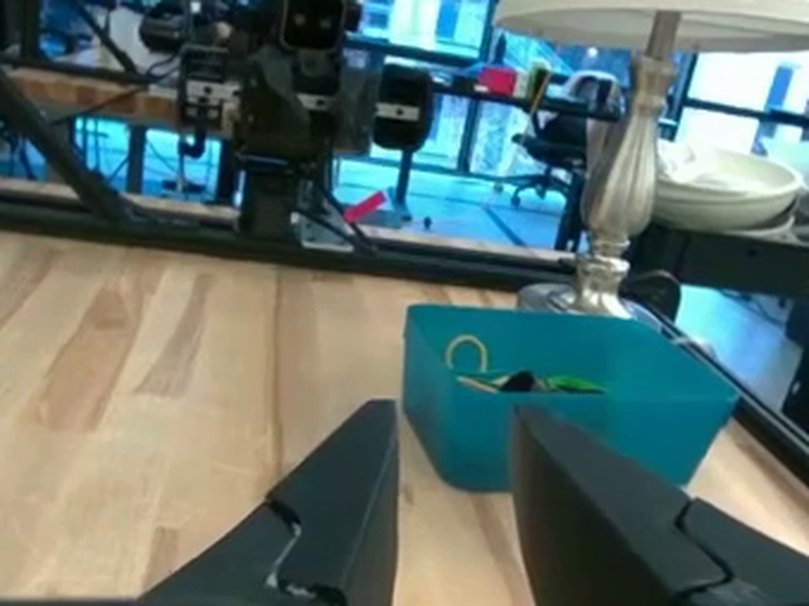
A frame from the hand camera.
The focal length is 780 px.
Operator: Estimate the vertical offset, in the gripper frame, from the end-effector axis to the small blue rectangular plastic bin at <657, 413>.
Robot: The up/down move of the end effector in its own frame that lines it up with the small blue rectangular plastic bin at <657, 413> is 6.1 inches down.
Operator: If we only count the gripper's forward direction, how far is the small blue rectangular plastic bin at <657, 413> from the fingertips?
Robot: The small blue rectangular plastic bin at <657, 413>: 11.7 inches.
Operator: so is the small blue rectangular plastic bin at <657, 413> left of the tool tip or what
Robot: nope
